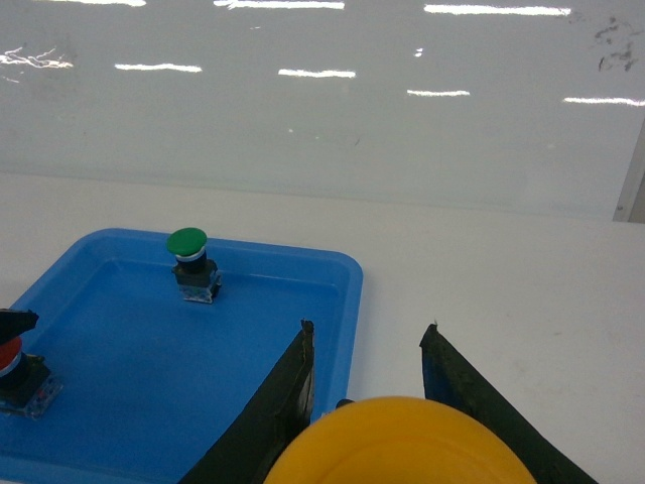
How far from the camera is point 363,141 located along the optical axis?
555 millimetres

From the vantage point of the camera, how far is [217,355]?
371mm

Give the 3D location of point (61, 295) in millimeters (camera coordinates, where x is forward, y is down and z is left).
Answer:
(417, 44, 275)

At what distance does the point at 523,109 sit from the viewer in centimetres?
51.1

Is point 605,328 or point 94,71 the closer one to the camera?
point 605,328

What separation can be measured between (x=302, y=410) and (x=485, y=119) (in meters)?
0.53

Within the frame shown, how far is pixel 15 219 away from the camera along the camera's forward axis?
544mm

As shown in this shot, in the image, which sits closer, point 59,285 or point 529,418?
point 529,418

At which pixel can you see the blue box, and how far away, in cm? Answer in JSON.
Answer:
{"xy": [348, 292], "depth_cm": 39.0}

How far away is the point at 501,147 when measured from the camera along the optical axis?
534 mm

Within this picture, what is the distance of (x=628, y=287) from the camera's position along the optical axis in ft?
1.45

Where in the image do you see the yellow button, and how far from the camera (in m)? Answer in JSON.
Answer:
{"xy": [398, 444], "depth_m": 0.061}

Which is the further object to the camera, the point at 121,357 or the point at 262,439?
the point at 121,357

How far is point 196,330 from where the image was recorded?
1.288 feet

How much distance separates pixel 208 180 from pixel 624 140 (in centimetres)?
56.9

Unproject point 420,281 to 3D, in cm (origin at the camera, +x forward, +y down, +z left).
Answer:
(44.5, 3.1, -10.1)

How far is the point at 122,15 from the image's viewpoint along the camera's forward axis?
0.53 metres

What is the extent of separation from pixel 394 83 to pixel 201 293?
1.158 feet

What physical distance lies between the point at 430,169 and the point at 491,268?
170mm

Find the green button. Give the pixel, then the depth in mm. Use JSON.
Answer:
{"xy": [188, 243], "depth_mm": 377}

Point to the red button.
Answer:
(8, 353)
